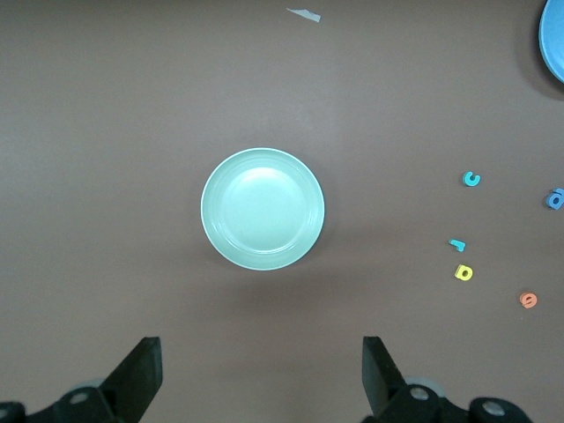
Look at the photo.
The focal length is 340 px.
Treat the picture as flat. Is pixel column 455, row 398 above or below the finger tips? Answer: below
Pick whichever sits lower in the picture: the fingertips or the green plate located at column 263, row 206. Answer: the fingertips
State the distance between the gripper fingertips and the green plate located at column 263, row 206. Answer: approximately 409 mm
